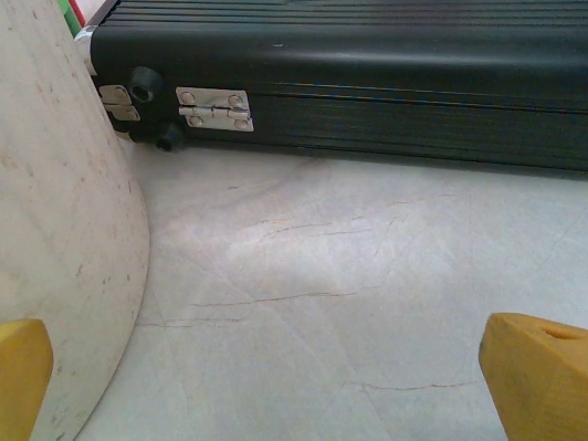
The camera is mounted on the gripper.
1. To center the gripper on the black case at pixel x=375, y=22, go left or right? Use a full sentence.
The side of the gripper that the black case at pixel x=375, y=22 is on is the right.
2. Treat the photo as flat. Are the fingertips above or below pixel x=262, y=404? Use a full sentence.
In the photo, the fingertips are above pixel x=262, y=404.
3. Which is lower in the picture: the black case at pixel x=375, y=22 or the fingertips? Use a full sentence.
In the picture, the fingertips appear lower than the black case at pixel x=375, y=22.
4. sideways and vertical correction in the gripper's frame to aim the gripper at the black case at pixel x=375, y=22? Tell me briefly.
The gripper should go 0.042 m right and 0.053 m up.
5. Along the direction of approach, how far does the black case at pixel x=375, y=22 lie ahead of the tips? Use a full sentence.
In the pointing direction, the distance still to close between the jaws and the black case at pixel x=375, y=22 is 0.105 m.
